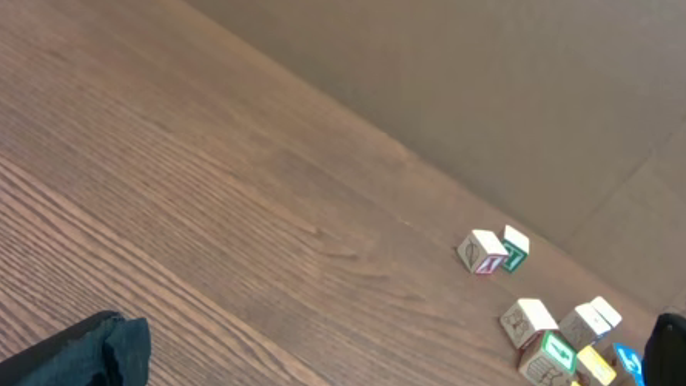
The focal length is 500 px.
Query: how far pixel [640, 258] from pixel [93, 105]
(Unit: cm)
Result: 60.9
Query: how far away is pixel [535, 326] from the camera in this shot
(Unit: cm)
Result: 40.3
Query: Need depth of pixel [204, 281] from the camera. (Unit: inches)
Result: 12.5
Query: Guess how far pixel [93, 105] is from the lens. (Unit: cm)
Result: 39.8
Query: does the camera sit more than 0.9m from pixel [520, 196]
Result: Nope.
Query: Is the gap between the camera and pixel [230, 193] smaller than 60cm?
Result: Yep.
